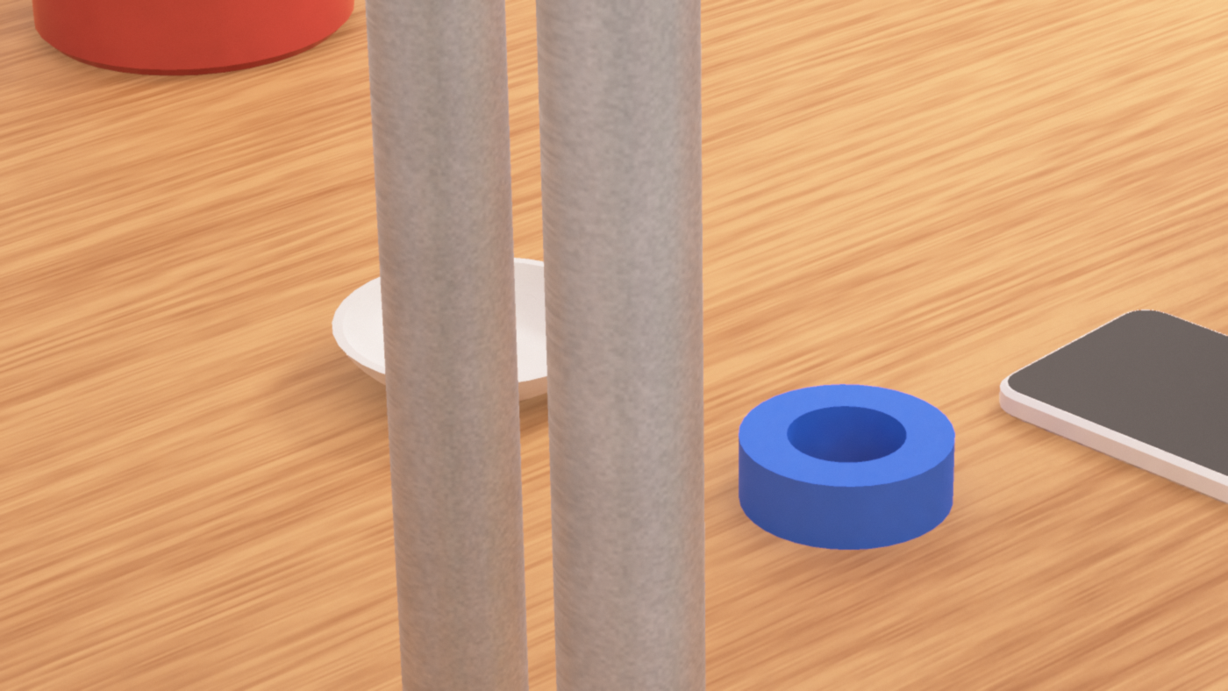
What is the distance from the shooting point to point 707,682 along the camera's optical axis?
2.785 ft

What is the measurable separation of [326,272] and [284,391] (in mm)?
79

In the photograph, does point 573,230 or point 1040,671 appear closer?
point 573,230

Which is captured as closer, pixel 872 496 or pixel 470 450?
pixel 470 450

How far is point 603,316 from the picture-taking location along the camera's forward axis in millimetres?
575

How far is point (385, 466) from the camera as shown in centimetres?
95.0

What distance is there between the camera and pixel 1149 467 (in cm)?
93.7

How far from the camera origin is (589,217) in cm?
56.8

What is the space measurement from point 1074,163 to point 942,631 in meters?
0.30

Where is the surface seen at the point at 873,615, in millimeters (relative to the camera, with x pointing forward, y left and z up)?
(876, -66, -68)

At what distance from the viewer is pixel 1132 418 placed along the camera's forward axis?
0.95m

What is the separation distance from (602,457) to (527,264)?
1.442ft

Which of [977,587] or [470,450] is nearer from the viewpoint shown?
[470,450]

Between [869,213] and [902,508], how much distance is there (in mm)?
209

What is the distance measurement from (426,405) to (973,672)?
0.705 ft

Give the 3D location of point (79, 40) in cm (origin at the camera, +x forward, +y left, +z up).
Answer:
(121.0, 18.7, 10.7)

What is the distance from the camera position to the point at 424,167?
0.67 m

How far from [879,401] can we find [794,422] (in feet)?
0.08

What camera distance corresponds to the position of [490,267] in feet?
2.23

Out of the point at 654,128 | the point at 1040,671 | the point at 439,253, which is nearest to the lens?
the point at 654,128

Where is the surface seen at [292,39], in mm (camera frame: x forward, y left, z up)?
(1213, 113, 107)

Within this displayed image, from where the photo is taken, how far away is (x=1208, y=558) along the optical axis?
89.8cm

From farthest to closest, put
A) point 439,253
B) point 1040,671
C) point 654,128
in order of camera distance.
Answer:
point 1040,671, point 439,253, point 654,128
